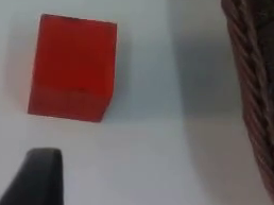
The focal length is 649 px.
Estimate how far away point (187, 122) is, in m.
0.435
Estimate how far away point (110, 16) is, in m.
0.467
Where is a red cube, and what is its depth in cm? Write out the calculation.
Position in the image: (73, 68)
Edge pixels: (68, 118), (80, 19)
Apparent size = sqrt((80 - 68)^2 + (118 - 19)^2) = 100 px
True size ≈ 6.5 cm
Distance from the camera = focal length * true size / apparent size = 649 * 6.5 / 100 = 42.2 cm
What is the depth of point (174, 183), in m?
0.414
